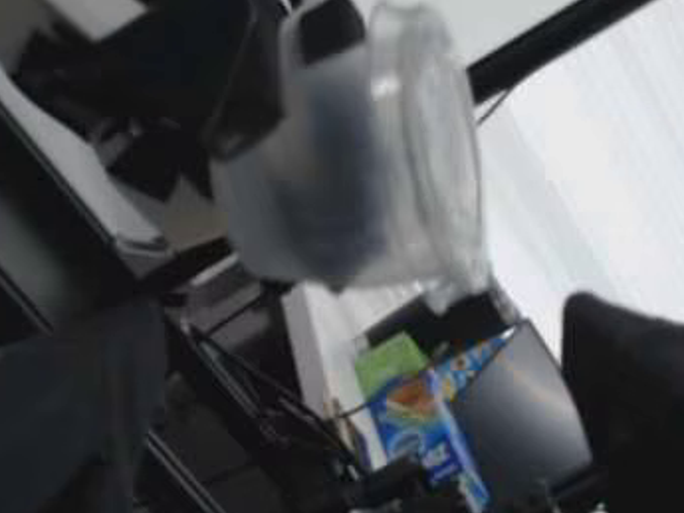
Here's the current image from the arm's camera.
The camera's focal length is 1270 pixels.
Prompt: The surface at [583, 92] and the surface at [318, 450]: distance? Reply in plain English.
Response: Best guess: 85.1 cm.

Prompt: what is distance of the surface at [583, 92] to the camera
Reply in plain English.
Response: Approximately 159.4 cm.

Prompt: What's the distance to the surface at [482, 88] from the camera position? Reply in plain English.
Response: 79.3 cm or so.

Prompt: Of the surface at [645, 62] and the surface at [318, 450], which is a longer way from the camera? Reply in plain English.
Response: My answer is the surface at [645, 62].

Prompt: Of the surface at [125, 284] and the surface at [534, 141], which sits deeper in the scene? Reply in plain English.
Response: The surface at [534, 141], by depth.

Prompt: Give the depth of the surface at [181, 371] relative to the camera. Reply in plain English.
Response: The depth is 83.2 cm.

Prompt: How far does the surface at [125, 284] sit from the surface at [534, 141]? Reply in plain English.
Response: Estimated: 91.9 cm.

